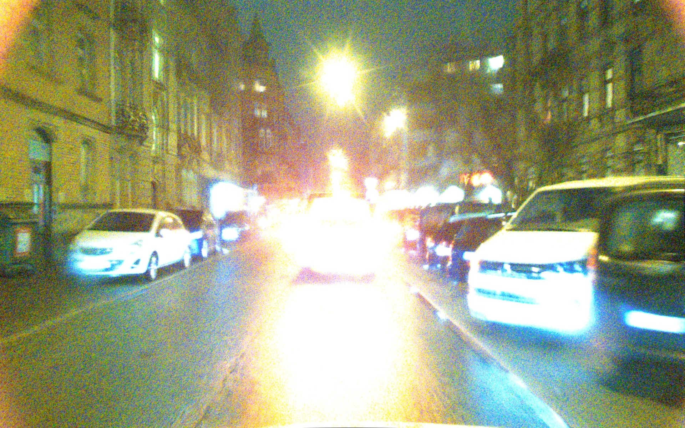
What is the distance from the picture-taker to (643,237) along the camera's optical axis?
553 centimetres

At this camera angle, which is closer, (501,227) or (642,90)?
(501,227)

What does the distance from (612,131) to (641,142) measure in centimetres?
207

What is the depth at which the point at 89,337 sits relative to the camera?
6.99 metres

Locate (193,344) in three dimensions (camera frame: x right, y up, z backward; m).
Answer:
(-1.81, -1.50, -6.77)

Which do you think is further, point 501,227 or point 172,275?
point 172,275

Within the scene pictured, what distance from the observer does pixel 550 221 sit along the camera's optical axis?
7.23 meters

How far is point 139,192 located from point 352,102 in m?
17.4

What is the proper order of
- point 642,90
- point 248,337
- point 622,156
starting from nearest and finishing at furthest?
point 248,337 → point 642,90 → point 622,156

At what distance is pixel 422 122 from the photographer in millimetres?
66216

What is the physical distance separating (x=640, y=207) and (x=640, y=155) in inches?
822

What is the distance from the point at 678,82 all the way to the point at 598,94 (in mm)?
6055

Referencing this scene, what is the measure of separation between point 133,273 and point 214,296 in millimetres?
2626

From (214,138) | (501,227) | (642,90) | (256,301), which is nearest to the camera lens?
(501,227)

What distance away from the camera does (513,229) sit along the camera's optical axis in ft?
25.0

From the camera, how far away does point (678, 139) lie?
20.3 metres

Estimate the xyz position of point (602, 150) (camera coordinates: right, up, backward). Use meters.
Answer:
(11.49, 2.59, -26.01)

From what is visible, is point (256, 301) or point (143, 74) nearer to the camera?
point (256, 301)

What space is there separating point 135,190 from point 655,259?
71.4 ft

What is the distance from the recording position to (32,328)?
734 centimetres

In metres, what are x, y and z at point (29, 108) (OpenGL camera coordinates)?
(-8.27, 2.52, -14.96)

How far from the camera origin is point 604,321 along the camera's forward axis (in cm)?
557

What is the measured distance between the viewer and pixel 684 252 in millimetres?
4682
